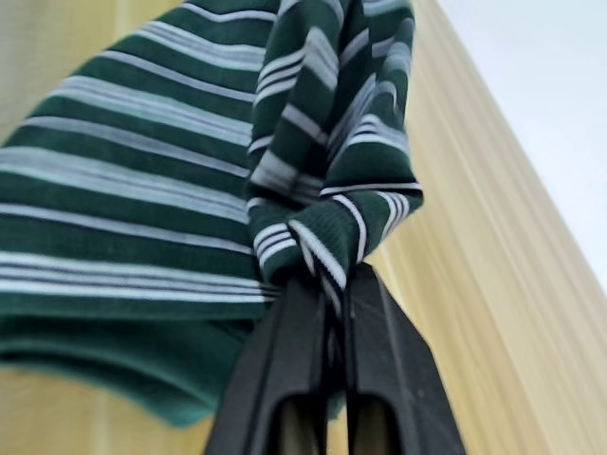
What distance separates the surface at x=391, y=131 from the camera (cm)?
10.0
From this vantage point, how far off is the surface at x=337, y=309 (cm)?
7.0
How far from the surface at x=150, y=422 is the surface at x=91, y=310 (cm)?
5.4
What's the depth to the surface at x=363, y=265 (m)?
0.077
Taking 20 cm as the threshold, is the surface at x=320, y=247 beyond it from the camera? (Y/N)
N
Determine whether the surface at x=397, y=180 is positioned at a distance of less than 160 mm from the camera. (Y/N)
Y
